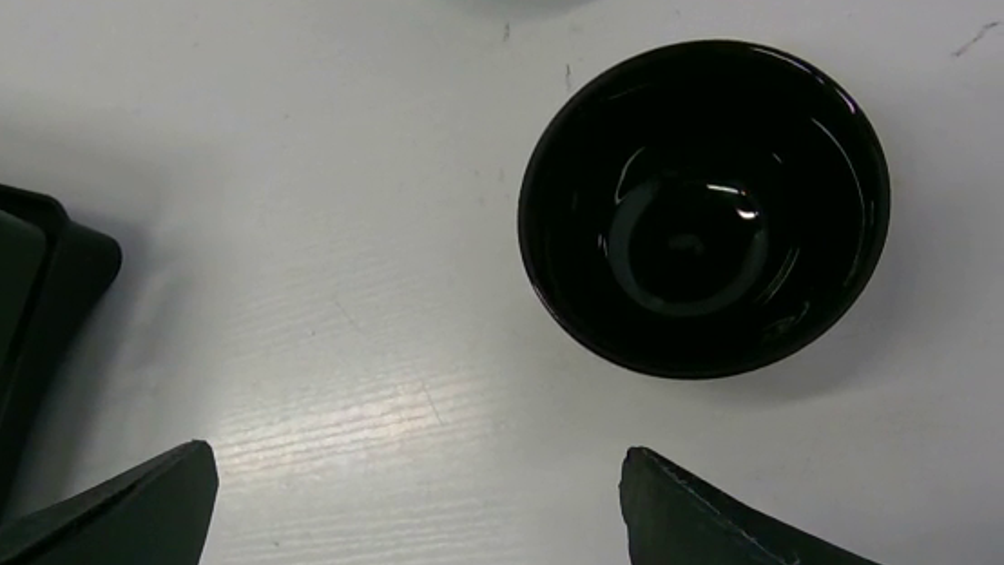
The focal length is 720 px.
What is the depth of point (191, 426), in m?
0.338
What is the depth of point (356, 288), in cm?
32.3
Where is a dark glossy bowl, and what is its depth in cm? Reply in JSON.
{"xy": [707, 189], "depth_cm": 26.6}
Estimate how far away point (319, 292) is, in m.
0.328
